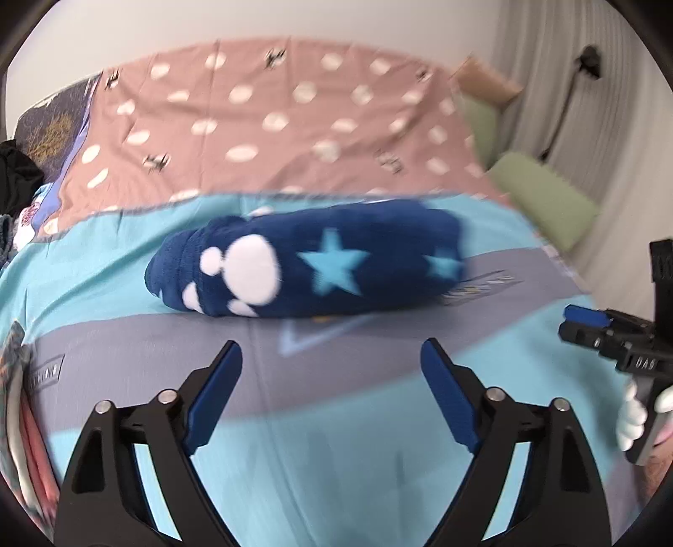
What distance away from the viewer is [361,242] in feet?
0.695

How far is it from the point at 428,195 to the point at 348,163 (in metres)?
0.217

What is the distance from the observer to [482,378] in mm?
182

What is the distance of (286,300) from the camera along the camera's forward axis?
0.228 metres

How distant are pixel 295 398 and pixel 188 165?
1.676 feet

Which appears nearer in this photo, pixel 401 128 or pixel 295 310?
pixel 295 310

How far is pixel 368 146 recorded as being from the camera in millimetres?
652

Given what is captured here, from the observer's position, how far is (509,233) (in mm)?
497

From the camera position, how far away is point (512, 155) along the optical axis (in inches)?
36.51

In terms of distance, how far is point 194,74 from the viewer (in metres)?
0.547

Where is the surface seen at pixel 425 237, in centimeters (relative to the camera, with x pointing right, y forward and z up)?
(7.6, 20.7, 3.0)

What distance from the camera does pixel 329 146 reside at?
1.917ft

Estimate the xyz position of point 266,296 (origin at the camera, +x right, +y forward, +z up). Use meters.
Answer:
(-0.061, 0.228, -0.021)

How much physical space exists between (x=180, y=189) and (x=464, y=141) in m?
1.003

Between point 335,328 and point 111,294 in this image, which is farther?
point 111,294

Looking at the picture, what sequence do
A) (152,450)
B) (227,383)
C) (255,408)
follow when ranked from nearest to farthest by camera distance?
(152,450) < (227,383) < (255,408)

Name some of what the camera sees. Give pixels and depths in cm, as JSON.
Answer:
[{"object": "bed", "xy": [337, 463], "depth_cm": 12.8}, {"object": "pink dotted sheet", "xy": [269, 114], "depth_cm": 61.5}, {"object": "blue fleece garment", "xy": [307, 269], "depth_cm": 21.9}]

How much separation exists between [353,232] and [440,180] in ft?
1.983
